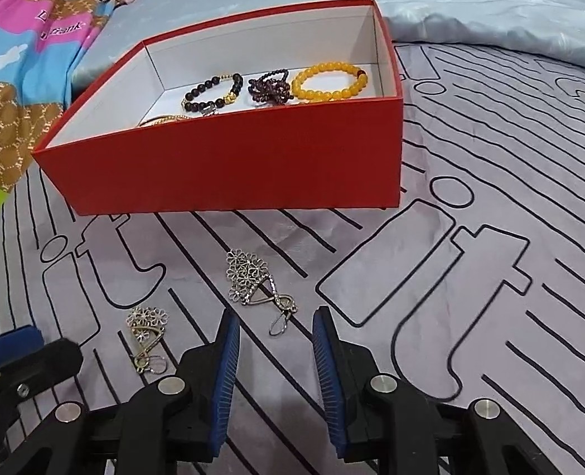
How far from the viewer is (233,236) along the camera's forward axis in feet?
0.615

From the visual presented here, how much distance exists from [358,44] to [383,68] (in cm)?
7.4

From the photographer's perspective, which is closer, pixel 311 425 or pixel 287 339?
pixel 311 425

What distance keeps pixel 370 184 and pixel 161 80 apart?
0.274 metres

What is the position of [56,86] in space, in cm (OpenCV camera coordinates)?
(-33.2, -21.6, 37.1)

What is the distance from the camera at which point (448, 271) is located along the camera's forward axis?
151 mm

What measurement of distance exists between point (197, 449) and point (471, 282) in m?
0.135

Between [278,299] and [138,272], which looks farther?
[138,272]

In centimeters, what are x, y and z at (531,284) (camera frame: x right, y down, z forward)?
(11.5, 2.3, 13.7)

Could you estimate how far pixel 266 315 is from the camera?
15.6cm

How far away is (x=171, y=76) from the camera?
31.7cm

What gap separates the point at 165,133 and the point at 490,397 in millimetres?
188

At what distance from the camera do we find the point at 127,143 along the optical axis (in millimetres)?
162

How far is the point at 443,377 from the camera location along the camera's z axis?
0.124 m

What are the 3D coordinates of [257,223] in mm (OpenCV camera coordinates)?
(-19, -8, 190)

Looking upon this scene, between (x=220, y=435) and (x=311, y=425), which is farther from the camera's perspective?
(x=311, y=425)

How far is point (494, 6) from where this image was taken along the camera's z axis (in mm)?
289

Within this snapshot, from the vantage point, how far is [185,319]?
162 mm

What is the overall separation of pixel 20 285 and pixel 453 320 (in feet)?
0.910

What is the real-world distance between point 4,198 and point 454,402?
0.495 m

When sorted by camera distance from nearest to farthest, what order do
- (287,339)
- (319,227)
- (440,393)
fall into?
1. (440,393)
2. (287,339)
3. (319,227)

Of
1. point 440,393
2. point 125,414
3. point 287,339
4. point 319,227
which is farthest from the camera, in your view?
point 319,227

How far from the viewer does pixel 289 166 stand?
165 millimetres
